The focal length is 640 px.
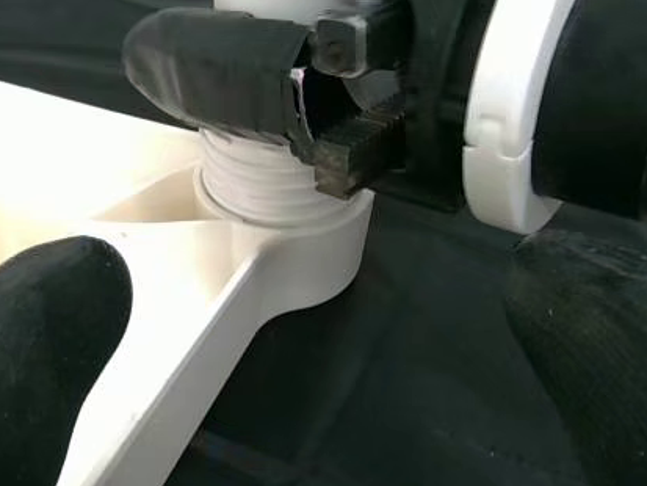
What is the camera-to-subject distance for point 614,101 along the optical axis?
0.344 ft

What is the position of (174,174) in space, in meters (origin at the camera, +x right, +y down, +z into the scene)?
(-0.052, -0.024, 0.219)

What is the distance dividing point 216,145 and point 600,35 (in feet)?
0.34

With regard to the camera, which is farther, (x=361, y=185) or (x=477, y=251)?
(x=477, y=251)

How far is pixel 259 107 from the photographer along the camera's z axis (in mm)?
127

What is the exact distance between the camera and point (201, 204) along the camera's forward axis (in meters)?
0.20

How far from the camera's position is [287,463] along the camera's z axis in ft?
0.60

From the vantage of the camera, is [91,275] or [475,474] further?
[475,474]

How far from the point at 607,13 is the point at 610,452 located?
0.228ft

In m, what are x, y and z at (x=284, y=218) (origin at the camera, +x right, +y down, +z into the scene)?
(-0.012, -0.007, 0.190)

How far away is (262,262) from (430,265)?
0.243 ft

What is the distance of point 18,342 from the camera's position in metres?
0.07

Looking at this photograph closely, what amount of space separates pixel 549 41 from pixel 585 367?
0.05 meters

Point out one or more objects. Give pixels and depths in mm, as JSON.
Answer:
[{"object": "corner socket", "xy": [271, 245], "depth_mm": 194}]

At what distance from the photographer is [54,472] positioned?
0.07m

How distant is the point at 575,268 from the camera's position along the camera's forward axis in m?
0.08

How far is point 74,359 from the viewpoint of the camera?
0.256 ft

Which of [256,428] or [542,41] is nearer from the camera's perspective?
[542,41]
